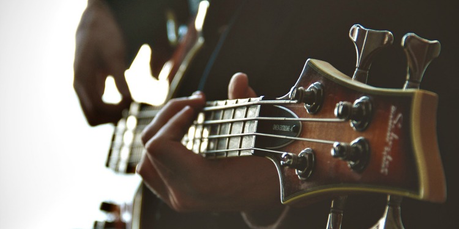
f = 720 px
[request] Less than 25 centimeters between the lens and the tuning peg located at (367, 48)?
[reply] no
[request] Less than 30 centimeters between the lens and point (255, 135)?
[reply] no
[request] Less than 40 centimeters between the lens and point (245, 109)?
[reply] no
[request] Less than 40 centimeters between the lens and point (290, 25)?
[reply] no
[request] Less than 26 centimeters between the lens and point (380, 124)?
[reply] no
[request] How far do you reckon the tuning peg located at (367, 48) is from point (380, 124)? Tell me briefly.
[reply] The straight-line distance between the tuning peg located at (367, 48) and point (380, 124) is 2.4 inches.
